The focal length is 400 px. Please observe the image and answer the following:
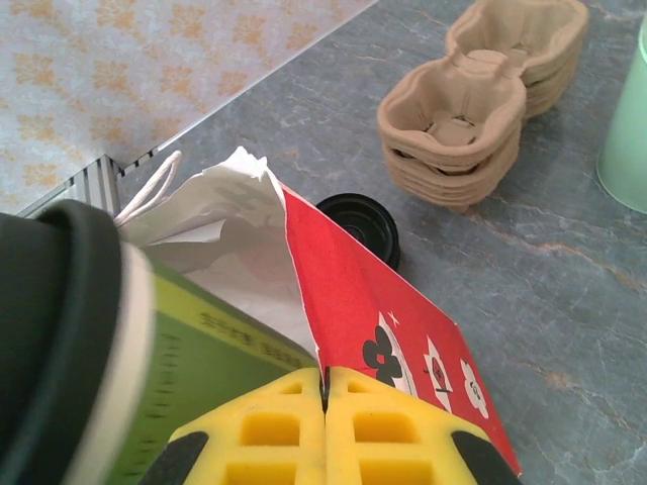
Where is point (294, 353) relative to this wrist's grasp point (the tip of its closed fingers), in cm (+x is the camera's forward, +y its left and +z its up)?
(4.7, 1.2, -0.5)

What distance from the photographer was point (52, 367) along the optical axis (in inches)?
2.59

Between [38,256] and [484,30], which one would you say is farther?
[484,30]

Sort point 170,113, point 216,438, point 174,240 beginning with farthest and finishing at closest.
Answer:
point 170,113 > point 174,240 > point 216,438

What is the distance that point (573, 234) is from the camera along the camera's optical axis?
0.347 meters

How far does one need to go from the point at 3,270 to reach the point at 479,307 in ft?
1.129

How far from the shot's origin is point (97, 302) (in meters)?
0.074

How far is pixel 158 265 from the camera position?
10.0 cm

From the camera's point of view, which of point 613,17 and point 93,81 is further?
point 93,81

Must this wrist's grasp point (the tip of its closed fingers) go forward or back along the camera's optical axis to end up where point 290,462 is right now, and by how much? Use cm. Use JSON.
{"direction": "back", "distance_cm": 3.6}

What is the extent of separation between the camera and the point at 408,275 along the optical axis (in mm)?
387

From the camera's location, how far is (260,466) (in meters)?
0.058

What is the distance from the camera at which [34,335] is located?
68 mm

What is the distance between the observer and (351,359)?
0.100 m

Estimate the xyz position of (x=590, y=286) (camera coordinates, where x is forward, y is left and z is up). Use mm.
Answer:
(325, -218, -39)

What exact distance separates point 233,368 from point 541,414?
0.953 ft

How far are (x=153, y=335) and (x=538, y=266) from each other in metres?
0.346

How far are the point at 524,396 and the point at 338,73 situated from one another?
1.496ft

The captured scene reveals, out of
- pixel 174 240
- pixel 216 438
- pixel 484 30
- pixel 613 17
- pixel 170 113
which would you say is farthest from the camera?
pixel 170 113

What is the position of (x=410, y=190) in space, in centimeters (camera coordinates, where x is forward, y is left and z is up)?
(35.8, -7.6, 4.4)

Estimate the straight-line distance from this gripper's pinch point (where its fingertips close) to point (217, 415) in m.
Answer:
0.032

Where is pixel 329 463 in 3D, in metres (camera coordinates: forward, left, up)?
(0.056, 0.000, -0.032)

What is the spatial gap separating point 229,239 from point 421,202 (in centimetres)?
31.1

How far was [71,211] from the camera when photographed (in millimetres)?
88

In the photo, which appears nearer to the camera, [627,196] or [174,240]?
[174,240]

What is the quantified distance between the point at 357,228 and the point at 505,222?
141 millimetres

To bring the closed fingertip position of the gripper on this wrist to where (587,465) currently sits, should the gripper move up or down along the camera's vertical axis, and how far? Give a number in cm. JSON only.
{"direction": "down", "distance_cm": 12.5}
